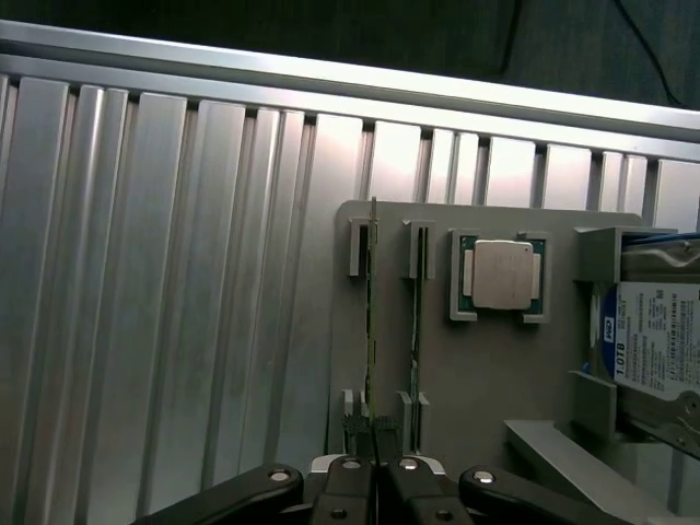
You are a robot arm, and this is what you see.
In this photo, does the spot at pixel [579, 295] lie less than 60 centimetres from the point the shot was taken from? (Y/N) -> Y
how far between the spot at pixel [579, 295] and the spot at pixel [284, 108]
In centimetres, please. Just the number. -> 23.4
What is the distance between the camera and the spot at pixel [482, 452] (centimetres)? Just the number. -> 28.1
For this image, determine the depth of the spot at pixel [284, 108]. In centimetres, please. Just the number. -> 29.1
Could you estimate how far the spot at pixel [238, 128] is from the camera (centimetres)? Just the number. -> 28.8
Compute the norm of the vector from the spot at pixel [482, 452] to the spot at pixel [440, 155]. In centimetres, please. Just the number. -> 19.9
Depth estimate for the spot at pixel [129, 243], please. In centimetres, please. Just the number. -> 28.3
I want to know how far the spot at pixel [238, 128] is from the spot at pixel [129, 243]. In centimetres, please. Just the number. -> 10.5
